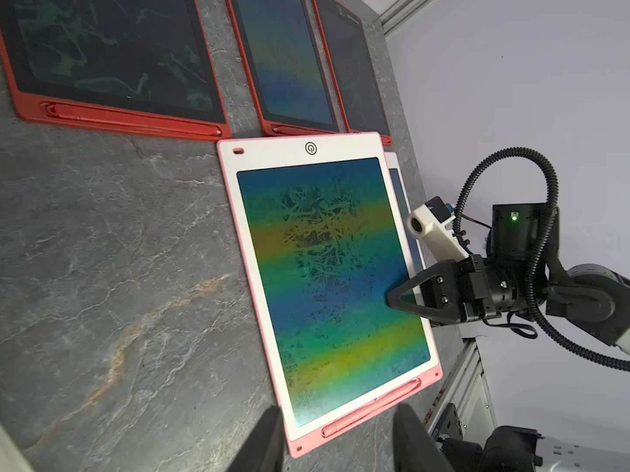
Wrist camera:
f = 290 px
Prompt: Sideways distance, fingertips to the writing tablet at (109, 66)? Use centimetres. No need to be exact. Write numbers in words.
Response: left sixteen centimetres

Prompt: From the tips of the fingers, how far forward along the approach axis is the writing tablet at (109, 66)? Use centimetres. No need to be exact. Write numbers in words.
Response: nineteen centimetres

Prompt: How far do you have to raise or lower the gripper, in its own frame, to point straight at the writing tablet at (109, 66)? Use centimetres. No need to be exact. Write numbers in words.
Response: up eleven centimetres

